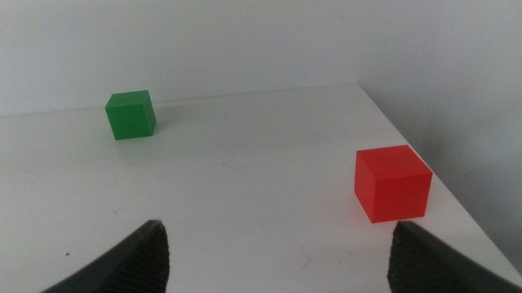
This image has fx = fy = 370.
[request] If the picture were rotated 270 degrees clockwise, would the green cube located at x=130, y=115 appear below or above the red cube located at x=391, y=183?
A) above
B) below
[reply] B)
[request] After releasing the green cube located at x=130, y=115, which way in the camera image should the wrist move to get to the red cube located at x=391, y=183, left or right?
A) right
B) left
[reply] A)
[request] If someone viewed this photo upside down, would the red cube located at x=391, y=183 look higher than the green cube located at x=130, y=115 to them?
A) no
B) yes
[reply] B)
